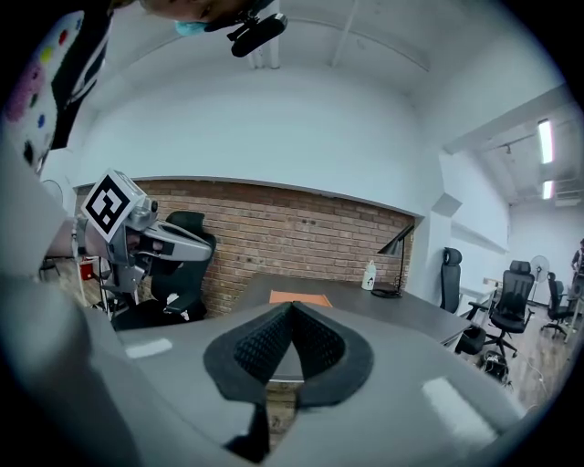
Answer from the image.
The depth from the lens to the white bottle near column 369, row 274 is 94.1 cm.
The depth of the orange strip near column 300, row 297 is 57.5 cm.
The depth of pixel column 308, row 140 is 95.2 cm.
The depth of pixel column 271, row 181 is 94.0 cm.
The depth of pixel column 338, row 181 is 97.1 cm.
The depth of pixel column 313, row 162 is 95.7 cm.
